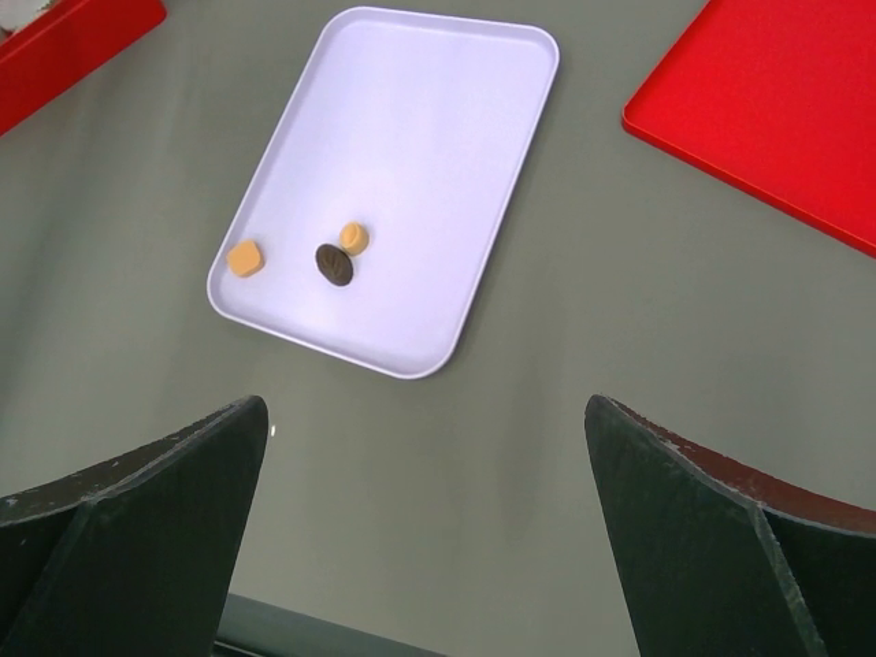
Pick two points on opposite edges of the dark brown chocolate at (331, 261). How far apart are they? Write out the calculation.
Physical size ≈ 3.6 cm
Endpoints: (318, 248), (350, 280)
Size in the image = √((350 - 318)² + (280 - 248)²) = 45 px
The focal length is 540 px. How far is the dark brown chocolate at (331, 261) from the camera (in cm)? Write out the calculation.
Depth = focal length × physical size / size in the image = 540 × 3.6 / 45 = 43.2 cm
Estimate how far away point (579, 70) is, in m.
0.429
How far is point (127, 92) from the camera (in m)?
0.542
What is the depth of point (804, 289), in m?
0.349
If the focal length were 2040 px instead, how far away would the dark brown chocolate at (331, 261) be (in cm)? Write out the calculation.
Depth = focal length × physical size / size in the image = 2040 × 3.6 / 45 = 163.2 cm
